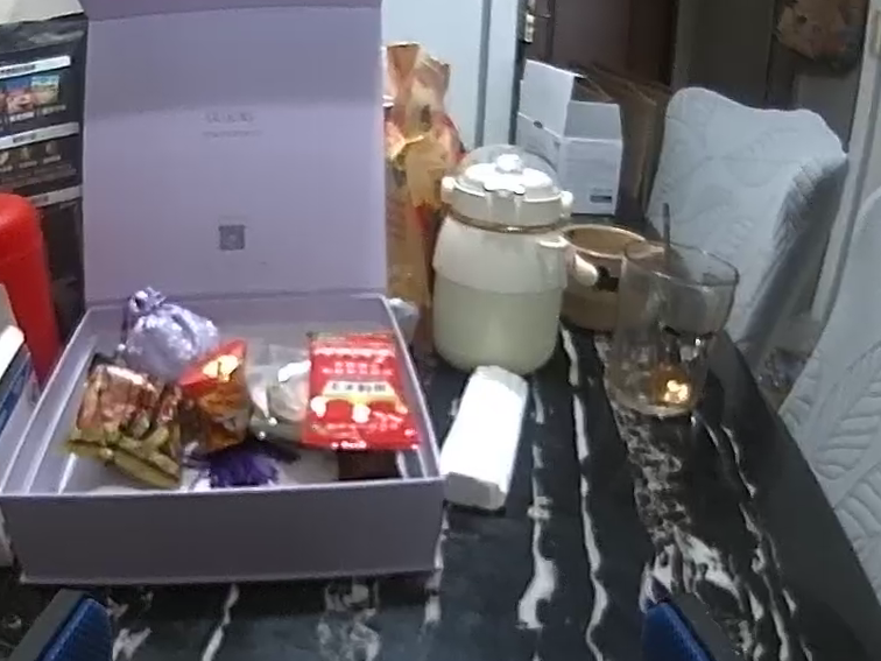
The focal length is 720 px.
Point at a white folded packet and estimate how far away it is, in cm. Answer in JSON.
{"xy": [487, 438], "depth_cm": 43.5}
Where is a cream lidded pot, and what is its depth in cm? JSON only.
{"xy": [499, 287], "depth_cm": 48.7}
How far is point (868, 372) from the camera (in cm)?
44.7
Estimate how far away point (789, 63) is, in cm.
242.8
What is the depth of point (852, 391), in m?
0.460
